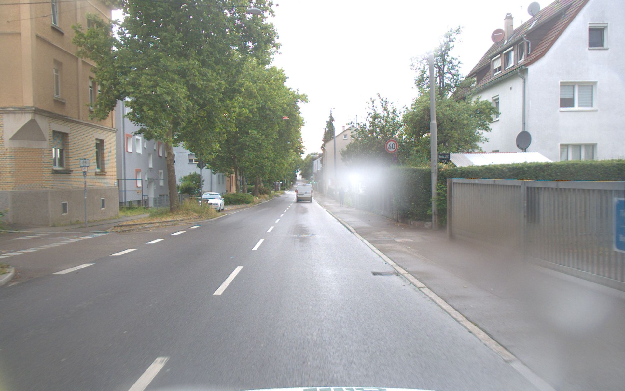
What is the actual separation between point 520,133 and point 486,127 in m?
1.68

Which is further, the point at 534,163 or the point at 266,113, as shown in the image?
the point at 266,113

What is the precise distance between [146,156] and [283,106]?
1347 cm

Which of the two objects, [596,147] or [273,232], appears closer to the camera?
[273,232]

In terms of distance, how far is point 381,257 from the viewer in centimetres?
1267

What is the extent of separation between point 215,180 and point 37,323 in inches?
2562

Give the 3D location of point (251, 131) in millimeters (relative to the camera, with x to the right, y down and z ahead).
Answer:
(-6117, -5387, 48691)

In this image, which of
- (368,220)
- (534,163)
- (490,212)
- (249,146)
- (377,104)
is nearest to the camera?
(490,212)

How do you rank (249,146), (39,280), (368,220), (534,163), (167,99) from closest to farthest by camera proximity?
1. (39,280)
2. (534,163)
3. (167,99)
4. (368,220)
5. (249,146)

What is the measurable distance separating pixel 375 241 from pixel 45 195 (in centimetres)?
1573

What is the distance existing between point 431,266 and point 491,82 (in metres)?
21.9

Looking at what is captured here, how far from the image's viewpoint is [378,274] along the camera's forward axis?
10.3 meters

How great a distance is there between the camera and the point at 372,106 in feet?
108

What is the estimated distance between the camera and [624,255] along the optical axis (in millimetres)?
7373

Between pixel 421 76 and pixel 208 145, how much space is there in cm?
1304

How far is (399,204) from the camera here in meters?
22.8

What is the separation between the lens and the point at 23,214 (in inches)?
913

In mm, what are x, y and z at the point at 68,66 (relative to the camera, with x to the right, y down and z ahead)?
(-12479, -5987, 26333)

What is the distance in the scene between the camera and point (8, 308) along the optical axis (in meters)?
7.02

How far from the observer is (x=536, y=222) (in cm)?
1014

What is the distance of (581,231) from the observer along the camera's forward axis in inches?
336

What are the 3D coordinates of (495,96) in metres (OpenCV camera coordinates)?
(10.17, -5.21, 30.12)

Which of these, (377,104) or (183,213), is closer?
(183,213)
